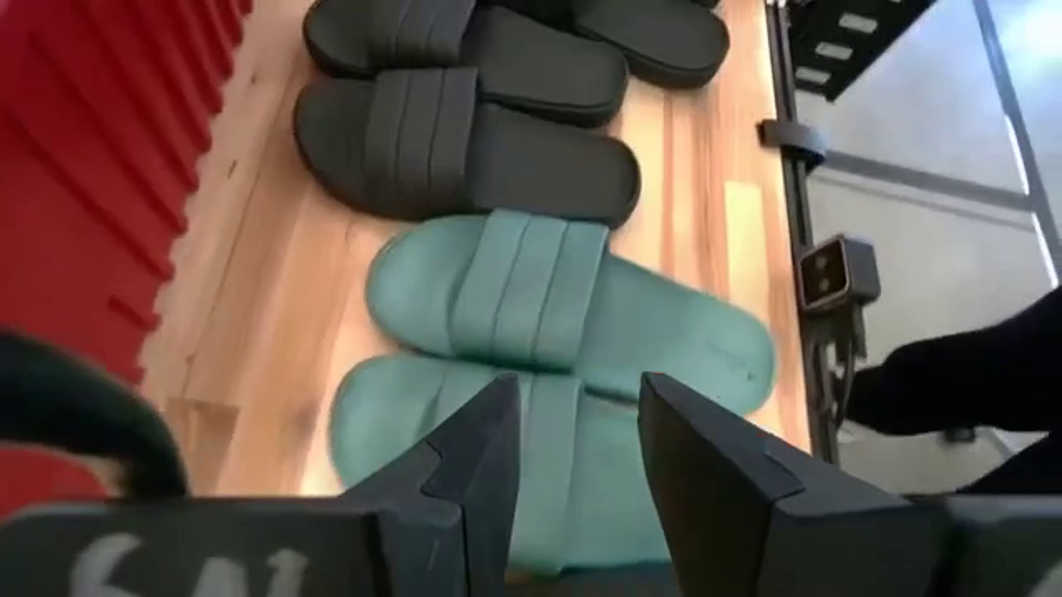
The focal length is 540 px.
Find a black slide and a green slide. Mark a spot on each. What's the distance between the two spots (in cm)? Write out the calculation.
Black slide: at (422, 155), depth ≈ 33.1 cm
Green slide: at (500, 289), depth ≈ 30.4 cm
Offset across the image ≈ 9.7 cm
Depth offset = 33.1 − 30.4 = 2.7 cm
Total distance = √(offset across the image² + depth offset²) = √(9.7² + 2.7²) = 10.1 cm
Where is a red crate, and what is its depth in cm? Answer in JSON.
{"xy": [116, 65], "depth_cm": 24.5}
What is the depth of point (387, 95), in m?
0.34
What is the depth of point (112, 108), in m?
0.25
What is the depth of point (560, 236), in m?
0.32
